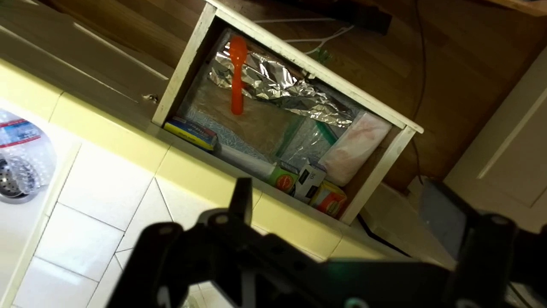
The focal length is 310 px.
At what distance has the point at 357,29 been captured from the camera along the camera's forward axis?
1.230 metres

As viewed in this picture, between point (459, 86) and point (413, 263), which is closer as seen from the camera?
point (413, 263)

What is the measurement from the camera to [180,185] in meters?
0.464

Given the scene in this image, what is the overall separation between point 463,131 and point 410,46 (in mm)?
462

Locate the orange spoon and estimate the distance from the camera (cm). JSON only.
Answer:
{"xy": [237, 79], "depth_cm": 59.6}

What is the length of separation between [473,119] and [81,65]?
146.1cm

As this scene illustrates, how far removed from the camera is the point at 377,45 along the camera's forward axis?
49.29 inches

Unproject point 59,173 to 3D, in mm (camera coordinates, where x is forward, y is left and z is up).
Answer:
(460, 317, -26)

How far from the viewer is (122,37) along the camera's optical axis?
47.66 inches

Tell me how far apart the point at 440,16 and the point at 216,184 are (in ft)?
3.988

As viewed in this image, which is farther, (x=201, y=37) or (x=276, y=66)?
(x=276, y=66)

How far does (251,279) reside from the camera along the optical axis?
0.096 meters

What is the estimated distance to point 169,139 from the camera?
1.639ft

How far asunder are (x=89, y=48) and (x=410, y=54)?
112.6cm

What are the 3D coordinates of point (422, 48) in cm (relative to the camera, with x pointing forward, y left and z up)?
(126.6, -59.0, 43.1)

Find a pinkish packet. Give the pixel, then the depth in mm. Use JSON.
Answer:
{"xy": [356, 145], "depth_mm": 642}

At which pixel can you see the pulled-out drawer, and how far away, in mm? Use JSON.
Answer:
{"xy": [183, 64], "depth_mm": 535}

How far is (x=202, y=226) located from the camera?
11.6 cm

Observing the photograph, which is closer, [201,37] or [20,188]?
[201,37]

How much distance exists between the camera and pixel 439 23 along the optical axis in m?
1.242
